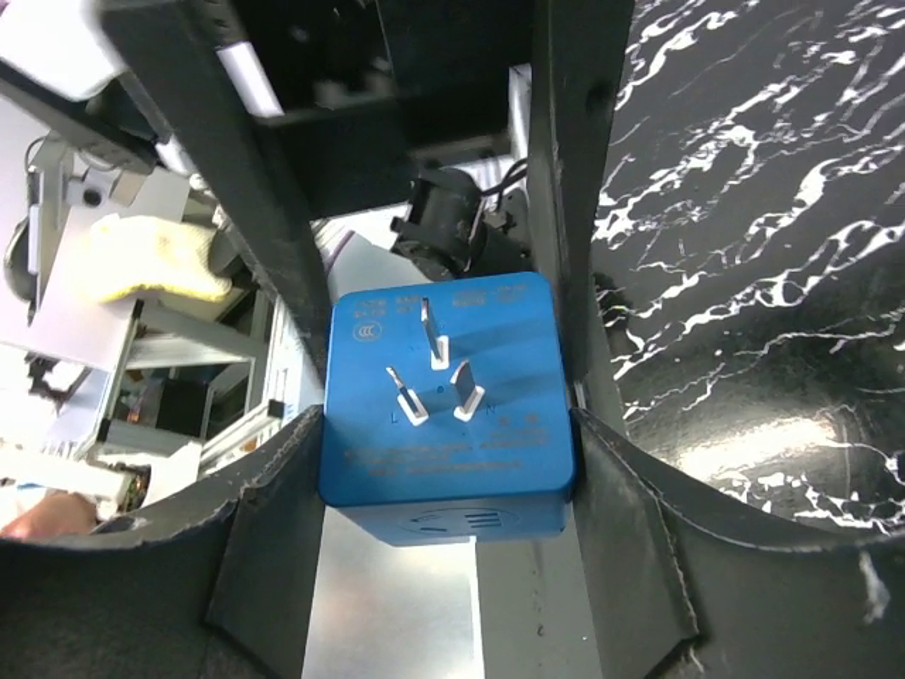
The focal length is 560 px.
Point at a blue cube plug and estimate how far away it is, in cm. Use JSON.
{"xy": [447, 430], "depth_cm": 12.8}
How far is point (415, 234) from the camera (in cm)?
45.5
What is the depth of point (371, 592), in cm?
56.7
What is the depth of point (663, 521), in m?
0.08
